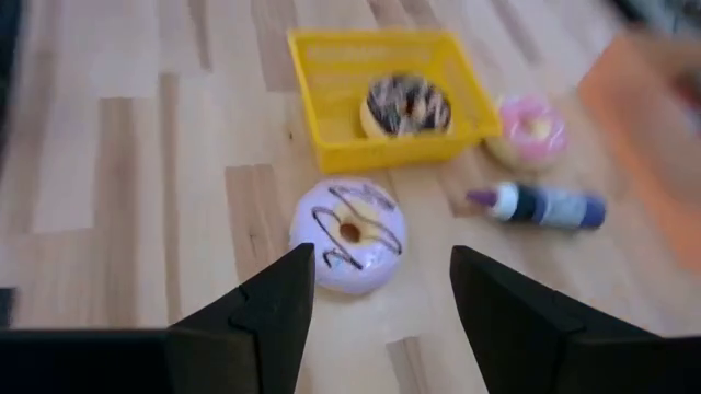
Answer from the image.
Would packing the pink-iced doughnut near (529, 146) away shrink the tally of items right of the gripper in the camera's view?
yes
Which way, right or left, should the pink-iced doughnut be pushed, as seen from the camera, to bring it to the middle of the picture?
left
